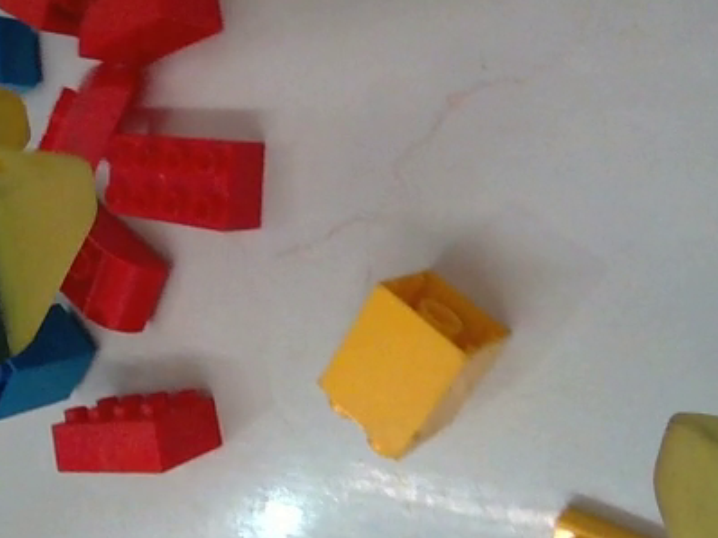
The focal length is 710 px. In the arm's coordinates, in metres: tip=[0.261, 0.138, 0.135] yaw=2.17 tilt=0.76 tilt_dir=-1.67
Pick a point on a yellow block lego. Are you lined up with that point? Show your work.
Yellow block lego: at (419, 345)
Where the gripper would land, going straight down: (570, 312)
Offset right in the image ≈ -0.029 m
Offset up in the image ≈ -0.008 m
Image right, in the arm's axes = (cos(yaw), sin(yaw)) = (cos(2.17), sin(2.17)) = (-0.564, 0.826)
Image up, in the arm's axes = (-sin(yaw), cos(yaw)) = (-0.826, -0.564)
Move = offset right · image right + offset up · image up = -0.029 · (-0.564, 0.826) + (-0.008) · (-0.826, -0.564) = (0.023, -0.019) m
New position = tip + move = (0.261, 0.138) + (0.023, -0.019) = (0.284, 0.119) m
Distance to move = √(0.023² + (-0.019)²) = 0.030 m
Lined up (within 0.02 m)? 0.030 ≥ 0.02, so no
